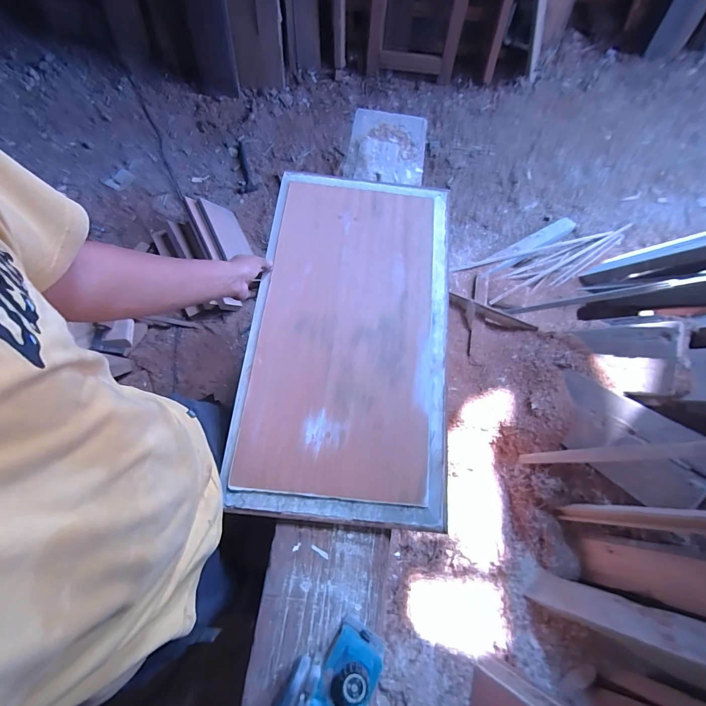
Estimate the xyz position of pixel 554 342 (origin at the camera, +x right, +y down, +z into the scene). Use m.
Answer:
(0.625, -0.032, 1.100)

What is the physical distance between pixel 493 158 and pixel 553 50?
78.6cm

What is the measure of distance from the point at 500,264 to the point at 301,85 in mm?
1506

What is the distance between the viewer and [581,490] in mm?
919

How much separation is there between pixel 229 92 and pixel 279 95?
0.274 m

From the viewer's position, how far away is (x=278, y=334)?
71.2 cm

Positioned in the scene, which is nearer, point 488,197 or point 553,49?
point 488,197

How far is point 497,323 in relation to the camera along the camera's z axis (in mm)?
1256

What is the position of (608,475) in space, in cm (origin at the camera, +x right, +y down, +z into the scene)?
(62.9, 30.2, 87.4)

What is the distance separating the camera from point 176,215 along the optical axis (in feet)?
5.464

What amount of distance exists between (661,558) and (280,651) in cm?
80.1

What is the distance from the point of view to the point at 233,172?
1.768 metres

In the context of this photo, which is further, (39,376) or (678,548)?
(678,548)

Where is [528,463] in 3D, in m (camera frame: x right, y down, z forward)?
(0.508, 0.321, 1.028)

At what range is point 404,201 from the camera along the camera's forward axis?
84.0 cm

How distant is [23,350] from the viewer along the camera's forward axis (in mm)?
203

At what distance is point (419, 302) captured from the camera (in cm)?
74.9

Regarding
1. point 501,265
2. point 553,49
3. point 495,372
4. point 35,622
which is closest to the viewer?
point 35,622

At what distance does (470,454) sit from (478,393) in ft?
0.630

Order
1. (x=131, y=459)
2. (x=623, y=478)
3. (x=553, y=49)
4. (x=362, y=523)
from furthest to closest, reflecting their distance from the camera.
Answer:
(x=553, y=49) → (x=623, y=478) → (x=362, y=523) → (x=131, y=459)

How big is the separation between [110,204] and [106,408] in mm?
1825

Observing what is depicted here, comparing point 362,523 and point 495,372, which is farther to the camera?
point 495,372

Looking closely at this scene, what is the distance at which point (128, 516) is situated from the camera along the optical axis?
28.0cm
